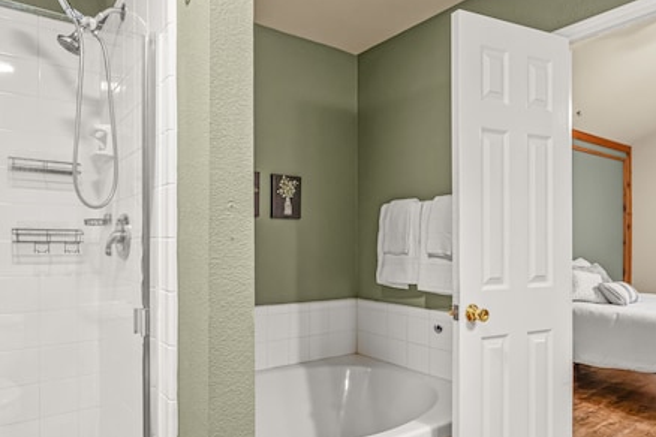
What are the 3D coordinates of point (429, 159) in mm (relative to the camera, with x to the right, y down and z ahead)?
(550, -322, 2757)

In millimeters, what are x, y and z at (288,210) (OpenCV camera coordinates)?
(-244, -45, 2821)

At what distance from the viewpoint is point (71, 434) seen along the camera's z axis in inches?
63.9

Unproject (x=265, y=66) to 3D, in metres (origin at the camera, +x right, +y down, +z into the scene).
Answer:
(-0.37, -0.87, 2.78)

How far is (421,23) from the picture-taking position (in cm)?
283

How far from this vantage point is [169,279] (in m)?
1.24

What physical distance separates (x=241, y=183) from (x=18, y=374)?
119 cm

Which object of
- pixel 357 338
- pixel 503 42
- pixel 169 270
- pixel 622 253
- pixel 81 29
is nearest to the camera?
pixel 169 270

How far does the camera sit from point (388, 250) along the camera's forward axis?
2.81 metres

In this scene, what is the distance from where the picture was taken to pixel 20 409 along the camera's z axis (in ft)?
5.12

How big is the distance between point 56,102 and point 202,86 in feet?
2.85

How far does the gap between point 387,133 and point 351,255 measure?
802mm

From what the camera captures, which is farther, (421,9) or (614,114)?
(614,114)

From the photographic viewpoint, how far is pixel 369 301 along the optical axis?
3.04 metres

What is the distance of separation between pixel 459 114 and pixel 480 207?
1.22 feet

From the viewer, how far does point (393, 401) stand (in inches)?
101

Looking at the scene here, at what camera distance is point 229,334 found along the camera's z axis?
1105mm

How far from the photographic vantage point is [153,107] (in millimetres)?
1343

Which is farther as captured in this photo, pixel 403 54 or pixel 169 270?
pixel 403 54

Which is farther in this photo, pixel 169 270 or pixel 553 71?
pixel 553 71

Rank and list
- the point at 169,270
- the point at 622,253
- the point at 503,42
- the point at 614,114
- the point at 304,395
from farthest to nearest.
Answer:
1. the point at 622,253
2. the point at 614,114
3. the point at 304,395
4. the point at 503,42
5. the point at 169,270

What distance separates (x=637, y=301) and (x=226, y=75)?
438cm

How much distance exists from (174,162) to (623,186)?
6.57 meters
